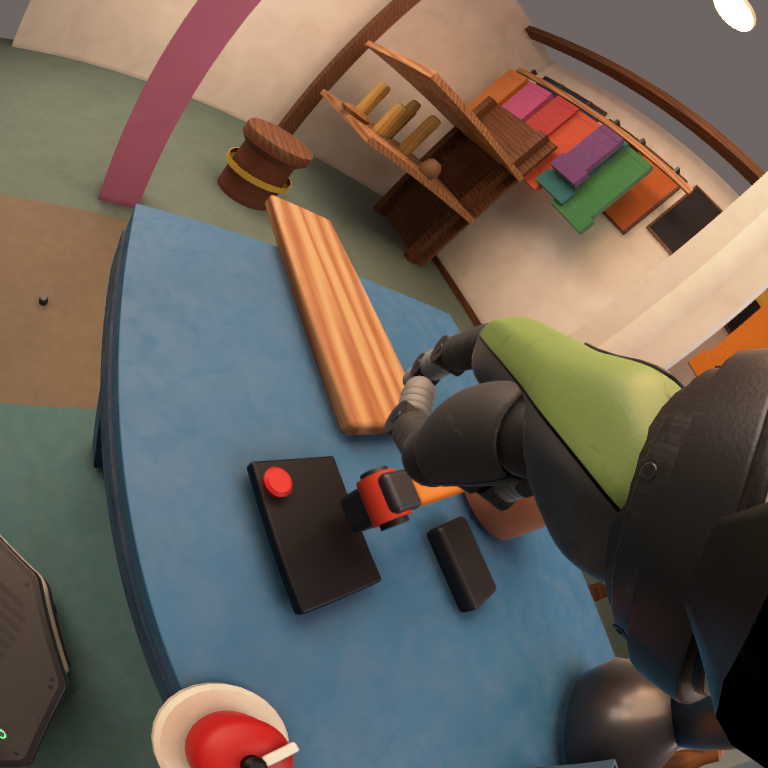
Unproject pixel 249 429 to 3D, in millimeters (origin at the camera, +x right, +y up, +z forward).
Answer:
(-135, -46, 347)

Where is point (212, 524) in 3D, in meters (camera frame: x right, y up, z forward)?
(-0.142, -0.116, 0.264)

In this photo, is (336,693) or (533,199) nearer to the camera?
(336,693)

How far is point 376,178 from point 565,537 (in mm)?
5224

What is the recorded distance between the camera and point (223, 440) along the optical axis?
318 millimetres

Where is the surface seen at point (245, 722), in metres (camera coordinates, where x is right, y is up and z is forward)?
(-0.084, -0.206, 0.142)

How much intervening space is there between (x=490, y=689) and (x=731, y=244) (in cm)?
175.8

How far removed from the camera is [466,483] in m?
0.103

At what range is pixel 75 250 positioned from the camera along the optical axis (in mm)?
1003

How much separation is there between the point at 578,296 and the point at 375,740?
12.384 feet

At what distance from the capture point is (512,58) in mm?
3164

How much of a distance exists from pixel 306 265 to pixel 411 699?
0.598m

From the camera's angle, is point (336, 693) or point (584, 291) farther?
point (584, 291)

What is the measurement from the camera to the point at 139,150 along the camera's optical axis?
3.667 ft

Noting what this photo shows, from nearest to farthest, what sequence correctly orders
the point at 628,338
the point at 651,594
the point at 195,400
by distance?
the point at 651,594 → the point at 195,400 → the point at 628,338

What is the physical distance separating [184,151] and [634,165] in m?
3.651

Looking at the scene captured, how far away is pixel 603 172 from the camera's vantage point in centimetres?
249.3

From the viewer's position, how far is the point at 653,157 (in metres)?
2.167

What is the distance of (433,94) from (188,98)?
221.9 cm

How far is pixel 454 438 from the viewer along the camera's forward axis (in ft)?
0.317

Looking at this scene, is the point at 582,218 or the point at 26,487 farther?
the point at 582,218

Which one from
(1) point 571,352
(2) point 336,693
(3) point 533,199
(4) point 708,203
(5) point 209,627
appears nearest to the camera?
(1) point 571,352

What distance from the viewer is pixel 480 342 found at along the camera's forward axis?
0.128 meters
